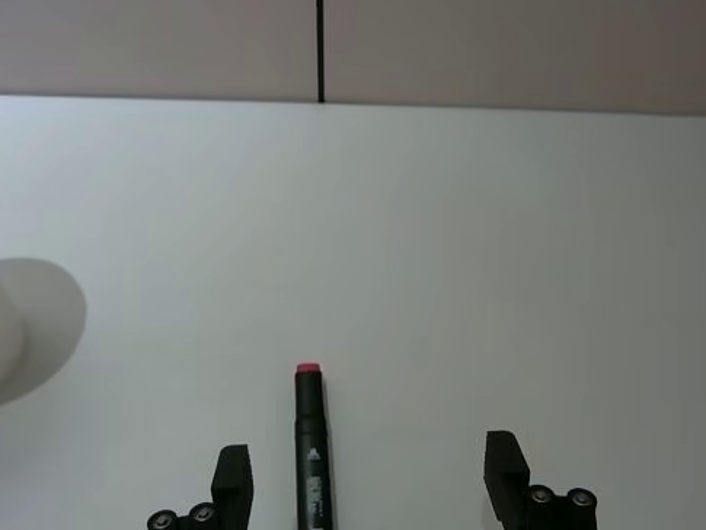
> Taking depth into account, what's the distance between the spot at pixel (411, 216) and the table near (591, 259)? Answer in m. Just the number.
0.116
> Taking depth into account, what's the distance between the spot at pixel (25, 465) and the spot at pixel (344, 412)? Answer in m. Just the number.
0.156
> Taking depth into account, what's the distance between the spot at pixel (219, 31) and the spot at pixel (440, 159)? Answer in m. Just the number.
0.164
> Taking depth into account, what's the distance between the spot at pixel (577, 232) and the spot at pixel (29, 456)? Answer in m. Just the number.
0.334
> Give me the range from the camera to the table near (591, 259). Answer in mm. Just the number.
356
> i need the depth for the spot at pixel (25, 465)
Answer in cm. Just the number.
27.1
